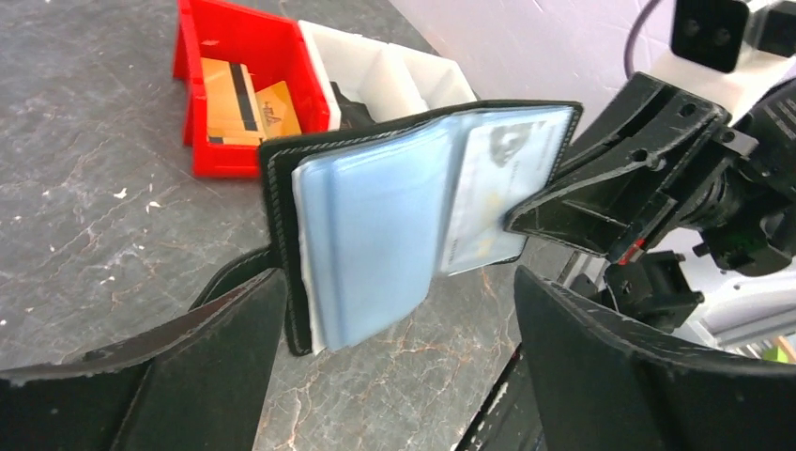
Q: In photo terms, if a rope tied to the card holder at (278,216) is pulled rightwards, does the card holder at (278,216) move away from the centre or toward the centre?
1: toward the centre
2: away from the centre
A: 1: toward the centre
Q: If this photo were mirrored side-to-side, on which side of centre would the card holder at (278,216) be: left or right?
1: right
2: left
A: 1: right
